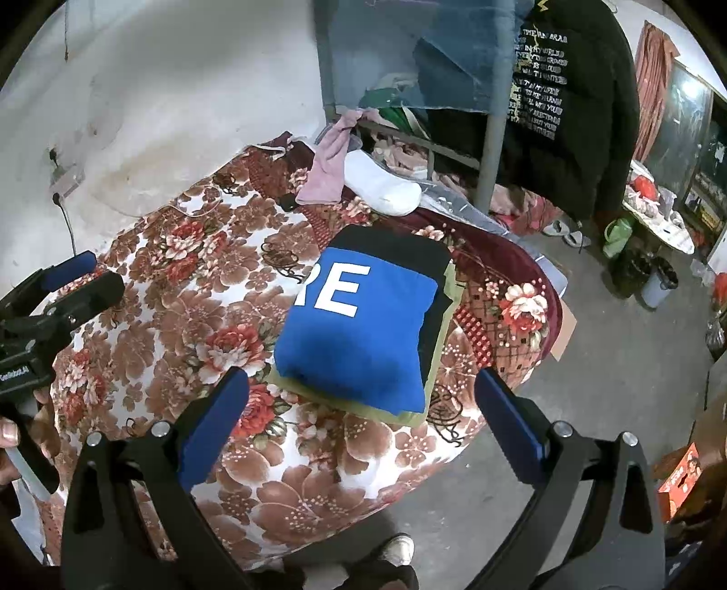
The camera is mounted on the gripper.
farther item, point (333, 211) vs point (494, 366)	point (333, 211)
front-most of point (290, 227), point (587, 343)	point (290, 227)
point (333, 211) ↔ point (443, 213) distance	0.34 m
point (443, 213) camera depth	0.78 m
